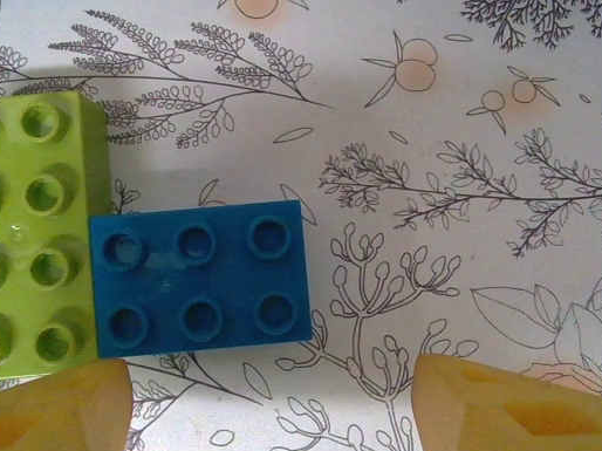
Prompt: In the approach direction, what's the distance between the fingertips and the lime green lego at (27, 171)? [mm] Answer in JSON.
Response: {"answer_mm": 26}

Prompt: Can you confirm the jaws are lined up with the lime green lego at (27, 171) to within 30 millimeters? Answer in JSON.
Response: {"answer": false}

